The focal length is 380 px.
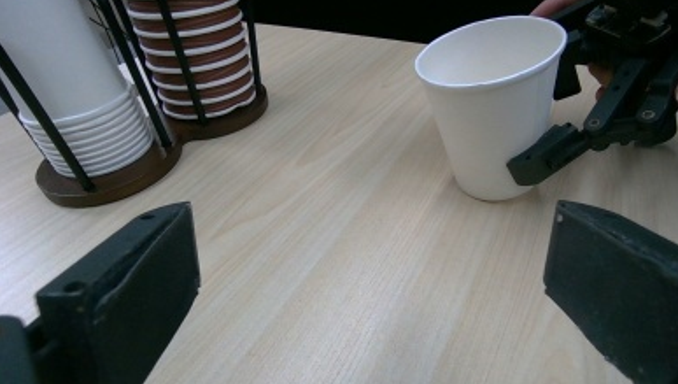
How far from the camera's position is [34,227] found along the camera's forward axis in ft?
0.85

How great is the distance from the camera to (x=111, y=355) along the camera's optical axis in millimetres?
61

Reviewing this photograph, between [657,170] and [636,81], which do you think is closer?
[636,81]

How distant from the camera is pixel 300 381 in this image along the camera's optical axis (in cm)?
17.0

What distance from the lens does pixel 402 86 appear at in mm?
383

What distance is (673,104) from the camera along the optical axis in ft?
0.62

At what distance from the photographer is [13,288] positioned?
0.724 feet

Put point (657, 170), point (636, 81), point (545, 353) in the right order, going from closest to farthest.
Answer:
point (545, 353), point (636, 81), point (657, 170)

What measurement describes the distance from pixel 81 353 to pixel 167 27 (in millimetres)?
271

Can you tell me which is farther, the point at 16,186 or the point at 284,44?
the point at 284,44

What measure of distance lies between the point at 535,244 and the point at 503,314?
0.180 feet

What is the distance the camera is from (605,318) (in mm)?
74

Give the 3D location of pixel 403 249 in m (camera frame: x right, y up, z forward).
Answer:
(0.038, -0.034, 0.224)

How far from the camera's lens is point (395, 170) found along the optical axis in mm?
281

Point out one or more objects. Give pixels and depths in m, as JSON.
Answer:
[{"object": "cup", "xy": [496, 100], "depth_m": 0.195}]

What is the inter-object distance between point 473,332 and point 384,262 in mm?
59

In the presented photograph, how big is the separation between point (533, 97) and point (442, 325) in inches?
4.94

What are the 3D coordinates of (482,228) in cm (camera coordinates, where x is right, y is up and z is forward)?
(8.8, -2.2, 23.2)
